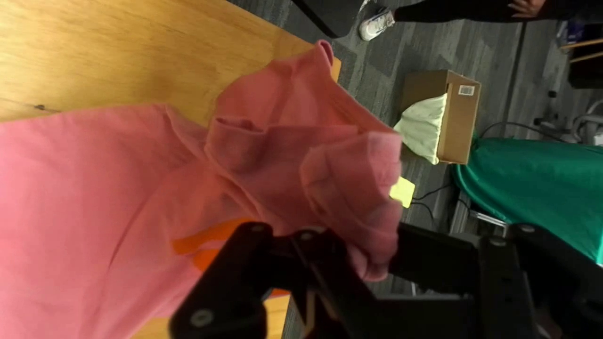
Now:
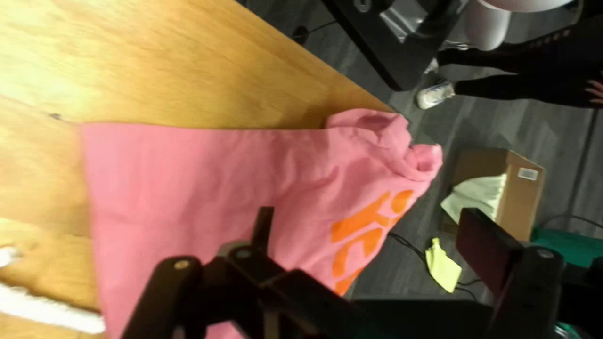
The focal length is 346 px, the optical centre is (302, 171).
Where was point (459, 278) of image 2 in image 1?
[414, 194]
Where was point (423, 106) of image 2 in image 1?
[366, 38]
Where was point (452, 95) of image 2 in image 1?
[392, 23]
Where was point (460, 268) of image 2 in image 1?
[413, 185]
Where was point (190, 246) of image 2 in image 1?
hidden
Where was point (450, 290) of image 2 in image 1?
[407, 205]
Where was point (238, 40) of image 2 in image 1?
[186, 13]
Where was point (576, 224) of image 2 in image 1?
[511, 129]
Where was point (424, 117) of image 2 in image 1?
[368, 49]
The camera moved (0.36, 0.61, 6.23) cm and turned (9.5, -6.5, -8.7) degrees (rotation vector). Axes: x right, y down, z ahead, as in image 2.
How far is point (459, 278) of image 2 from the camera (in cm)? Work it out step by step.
Same point in image 1: (414, 194)
Lens distortion: small
With the camera's turn undone = (414, 194) rotated by (-9.5, 6.5, 8.7) degrees = (454, 276)
Shift in x = 454 - 459 = -5 px, too small to triangulate
Estimated depth: about 177.6 cm
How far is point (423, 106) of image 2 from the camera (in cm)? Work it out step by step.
Same point in image 1: (366, 38)
Lens distortion: small
With the camera's turn undone = (366, 38) rotated by (-9.5, 6.5, 8.7) degrees = (419, 111)
Shift in y = 111 - 106 = 5 px, too small to triangulate
Estimated depth: about 155.0 cm
